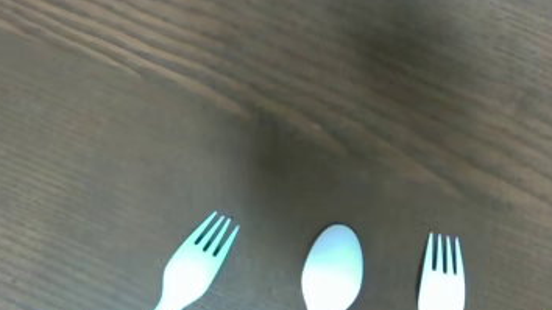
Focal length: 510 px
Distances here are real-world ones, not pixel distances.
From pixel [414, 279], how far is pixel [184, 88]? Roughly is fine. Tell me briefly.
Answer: Around 0.18 m, point to point.
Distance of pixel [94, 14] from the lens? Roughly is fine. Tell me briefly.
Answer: The depth is 0.33 m.
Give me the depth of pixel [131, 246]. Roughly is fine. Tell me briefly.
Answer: 0.29 m from the camera.
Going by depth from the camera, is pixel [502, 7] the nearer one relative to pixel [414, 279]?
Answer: No.
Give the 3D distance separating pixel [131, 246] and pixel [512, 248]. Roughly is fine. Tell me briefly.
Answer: Somewhere around 0.22 m.
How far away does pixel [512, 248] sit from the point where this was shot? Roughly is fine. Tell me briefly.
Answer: Close to 0.30 m.
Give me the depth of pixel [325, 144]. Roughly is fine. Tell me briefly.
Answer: 0.31 m, roughly.
